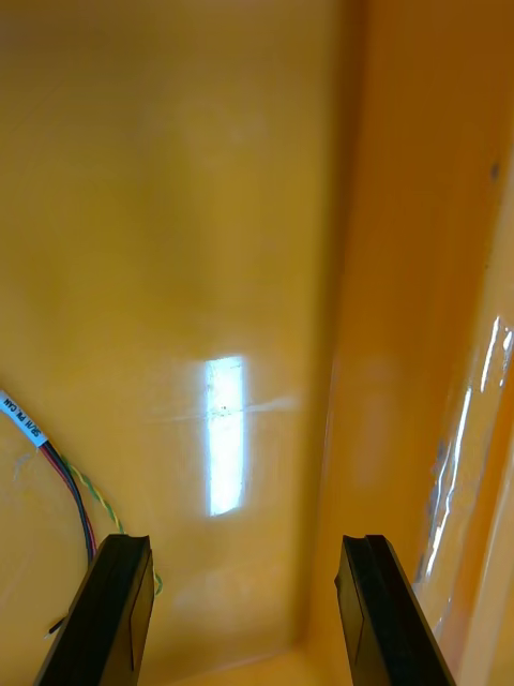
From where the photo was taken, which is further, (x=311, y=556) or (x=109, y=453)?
(x=311, y=556)

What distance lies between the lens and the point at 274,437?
0.180 meters

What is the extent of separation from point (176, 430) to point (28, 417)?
2.08 inches

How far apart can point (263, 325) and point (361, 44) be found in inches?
3.95

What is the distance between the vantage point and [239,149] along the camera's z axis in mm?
140

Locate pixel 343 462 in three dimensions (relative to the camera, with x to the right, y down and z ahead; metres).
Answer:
(0.040, 0.050, 0.178)

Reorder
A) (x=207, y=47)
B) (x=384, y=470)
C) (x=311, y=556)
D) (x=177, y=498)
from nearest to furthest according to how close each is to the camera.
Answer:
(x=207, y=47) → (x=384, y=470) → (x=177, y=498) → (x=311, y=556)

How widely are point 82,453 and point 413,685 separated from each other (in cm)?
12.8

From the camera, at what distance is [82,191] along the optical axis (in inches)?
5.15

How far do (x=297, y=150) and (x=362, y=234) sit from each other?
37 millimetres

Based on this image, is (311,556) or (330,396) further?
(311,556)

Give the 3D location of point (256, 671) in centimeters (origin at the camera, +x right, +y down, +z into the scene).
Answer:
(0.5, 17.5, 22.2)

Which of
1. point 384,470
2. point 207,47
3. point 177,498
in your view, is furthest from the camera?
point 177,498

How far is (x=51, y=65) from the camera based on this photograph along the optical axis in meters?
0.119

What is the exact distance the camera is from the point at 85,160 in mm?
128

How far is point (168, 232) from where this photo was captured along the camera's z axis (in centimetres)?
14.2

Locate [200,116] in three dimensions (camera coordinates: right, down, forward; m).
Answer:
(-0.015, -0.072, 0.133)

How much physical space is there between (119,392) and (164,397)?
0.054 feet

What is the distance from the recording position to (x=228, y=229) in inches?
5.80

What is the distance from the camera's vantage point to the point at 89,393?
0.497ft

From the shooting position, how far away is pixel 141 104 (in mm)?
128

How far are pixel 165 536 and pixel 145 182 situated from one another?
0.142 metres
